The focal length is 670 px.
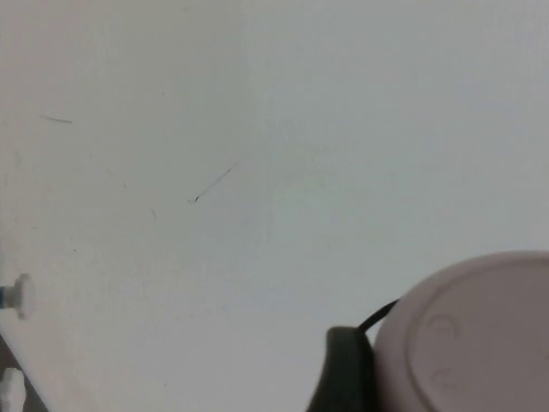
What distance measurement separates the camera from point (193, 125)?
585mm

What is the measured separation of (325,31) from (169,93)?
138 mm

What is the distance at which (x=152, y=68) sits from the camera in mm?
550

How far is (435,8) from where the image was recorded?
54.4 cm

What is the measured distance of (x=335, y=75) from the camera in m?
0.57

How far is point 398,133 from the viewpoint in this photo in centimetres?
60.2

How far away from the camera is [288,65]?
562 millimetres

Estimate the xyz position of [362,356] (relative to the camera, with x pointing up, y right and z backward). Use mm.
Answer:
(-24, 14, -106)

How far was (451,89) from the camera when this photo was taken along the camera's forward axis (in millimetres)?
582

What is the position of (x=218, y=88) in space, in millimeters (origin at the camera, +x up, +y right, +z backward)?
(99, -47, -567)

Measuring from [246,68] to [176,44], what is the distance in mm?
60

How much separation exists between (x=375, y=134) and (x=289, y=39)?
11.8 cm

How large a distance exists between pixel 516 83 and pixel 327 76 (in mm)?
163

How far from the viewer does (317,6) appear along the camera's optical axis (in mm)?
540

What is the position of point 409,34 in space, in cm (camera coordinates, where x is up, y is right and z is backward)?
(14.2, 11.2, -55.5)

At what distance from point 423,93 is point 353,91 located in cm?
6.1

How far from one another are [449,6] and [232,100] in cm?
19.4

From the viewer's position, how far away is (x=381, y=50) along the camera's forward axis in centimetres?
56.1

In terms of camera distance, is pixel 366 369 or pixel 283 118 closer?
pixel 366 369
